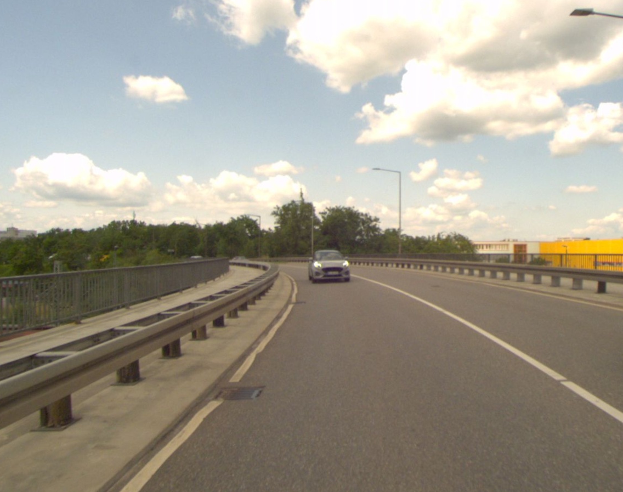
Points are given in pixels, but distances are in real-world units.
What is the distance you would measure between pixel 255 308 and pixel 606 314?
28.3ft

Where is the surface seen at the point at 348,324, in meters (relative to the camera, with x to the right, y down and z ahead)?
(0.87, 1.73, 10.94)

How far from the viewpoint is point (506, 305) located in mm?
12641

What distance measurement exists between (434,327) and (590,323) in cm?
307

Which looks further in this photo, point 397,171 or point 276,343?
point 397,171

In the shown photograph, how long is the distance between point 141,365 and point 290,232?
242 ft

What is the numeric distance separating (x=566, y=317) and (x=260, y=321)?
678cm

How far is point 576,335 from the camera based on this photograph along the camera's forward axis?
27.0ft

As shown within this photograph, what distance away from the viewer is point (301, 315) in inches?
512

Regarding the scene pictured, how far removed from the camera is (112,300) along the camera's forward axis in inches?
461

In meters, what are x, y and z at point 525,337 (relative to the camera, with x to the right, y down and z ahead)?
(3.79, 1.61, 8.36)

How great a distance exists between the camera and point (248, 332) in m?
9.97

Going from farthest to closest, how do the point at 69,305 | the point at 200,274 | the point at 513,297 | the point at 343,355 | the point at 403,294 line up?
1. the point at 200,274
2. the point at 403,294
3. the point at 513,297
4. the point at 69,305
5. the point at 343,355

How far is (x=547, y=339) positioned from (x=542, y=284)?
9.40 metres

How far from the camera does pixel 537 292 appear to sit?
48.7 feet

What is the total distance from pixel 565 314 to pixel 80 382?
10.1 m

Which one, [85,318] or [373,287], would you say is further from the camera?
[373,287]

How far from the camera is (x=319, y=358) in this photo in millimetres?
7659

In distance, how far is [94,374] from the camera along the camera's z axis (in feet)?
14.6

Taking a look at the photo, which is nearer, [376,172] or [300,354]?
[300,354]

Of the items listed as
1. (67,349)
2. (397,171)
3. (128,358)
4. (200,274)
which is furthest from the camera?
(397,171)

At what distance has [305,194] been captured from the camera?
80504 millimetres

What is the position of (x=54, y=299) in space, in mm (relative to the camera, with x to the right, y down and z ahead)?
(-4423, 939, 9372)
